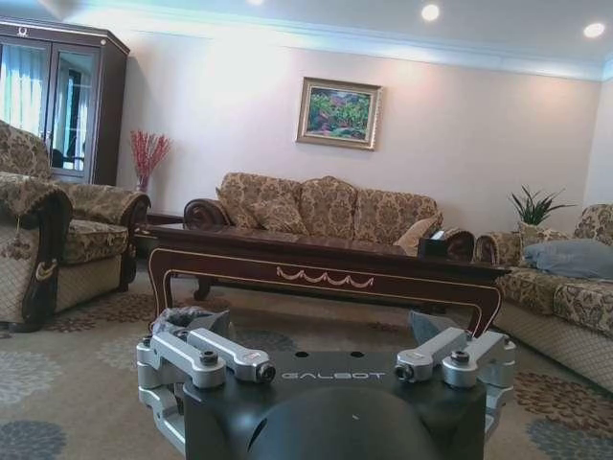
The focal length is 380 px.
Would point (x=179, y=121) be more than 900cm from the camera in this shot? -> no
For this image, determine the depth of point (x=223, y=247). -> The depth is 174.9cm.
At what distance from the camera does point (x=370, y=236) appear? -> Estimated at 339.7cm.
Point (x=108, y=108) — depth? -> The camera is 352.2cm from point (x=108, y=108).
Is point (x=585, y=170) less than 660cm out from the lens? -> yes
